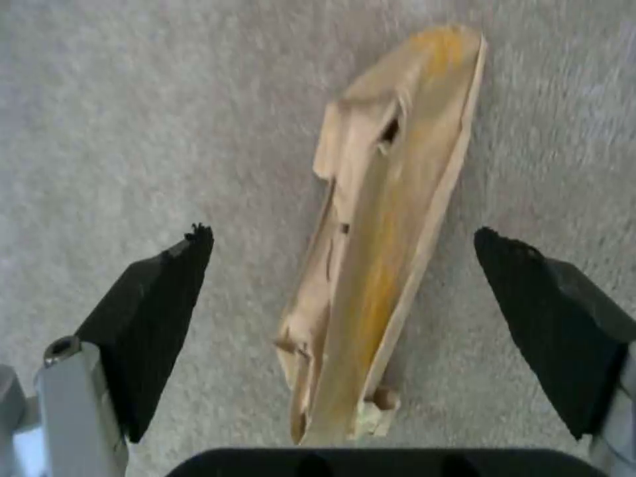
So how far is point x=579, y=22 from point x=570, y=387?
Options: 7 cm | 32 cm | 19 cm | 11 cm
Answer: 19 cm
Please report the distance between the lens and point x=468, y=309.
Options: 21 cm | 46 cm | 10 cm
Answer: 21 cm
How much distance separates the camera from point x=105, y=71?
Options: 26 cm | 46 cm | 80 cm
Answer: 26 cm
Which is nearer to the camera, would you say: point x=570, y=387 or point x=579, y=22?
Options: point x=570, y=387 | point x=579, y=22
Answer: point x=570, y=387
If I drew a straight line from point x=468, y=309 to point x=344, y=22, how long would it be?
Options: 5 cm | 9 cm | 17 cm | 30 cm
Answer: 17 cm
